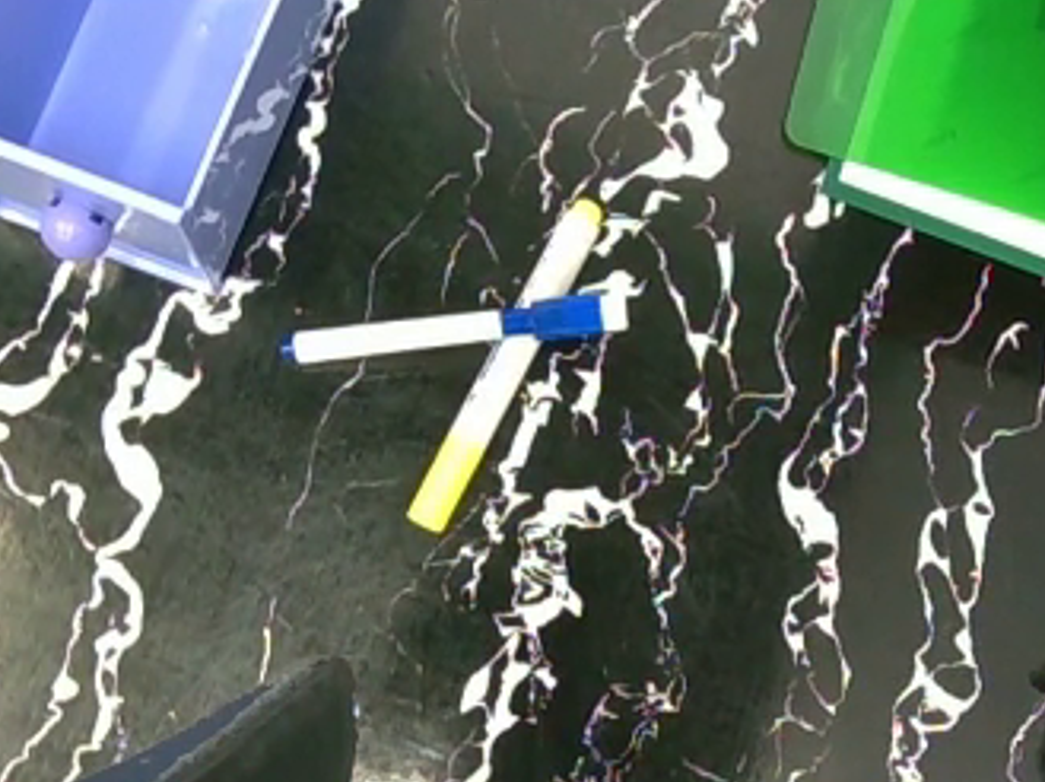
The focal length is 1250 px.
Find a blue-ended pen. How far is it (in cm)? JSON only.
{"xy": [573, 319], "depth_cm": 40.1}
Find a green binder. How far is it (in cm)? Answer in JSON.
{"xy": [948, 106], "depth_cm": 45.6}
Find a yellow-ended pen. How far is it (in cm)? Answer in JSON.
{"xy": [579, 227], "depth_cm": 42.5}
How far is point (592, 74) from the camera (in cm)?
43.7
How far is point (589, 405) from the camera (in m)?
0.424
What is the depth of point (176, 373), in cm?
39.9
